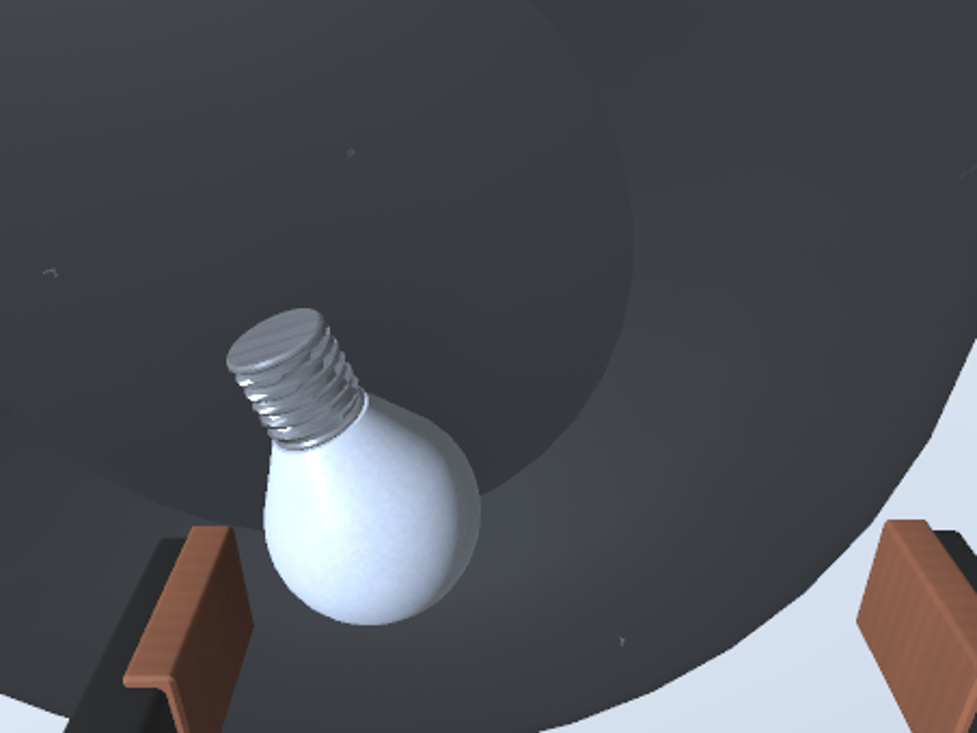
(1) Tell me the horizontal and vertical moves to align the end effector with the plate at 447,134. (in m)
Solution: 0.016 left and 0.066 up
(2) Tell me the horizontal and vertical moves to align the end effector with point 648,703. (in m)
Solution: 0.024 right and 0.059 down
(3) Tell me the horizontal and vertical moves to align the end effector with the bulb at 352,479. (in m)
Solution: 0.028 left and 0.027 up
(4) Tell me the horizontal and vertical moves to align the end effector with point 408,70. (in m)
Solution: 0.021 left and 0.074 up
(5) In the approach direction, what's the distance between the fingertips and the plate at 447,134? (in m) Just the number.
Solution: 0.012
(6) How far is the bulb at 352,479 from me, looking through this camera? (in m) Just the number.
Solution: 0.105
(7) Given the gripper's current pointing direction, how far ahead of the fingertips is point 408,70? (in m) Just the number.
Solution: 0.012
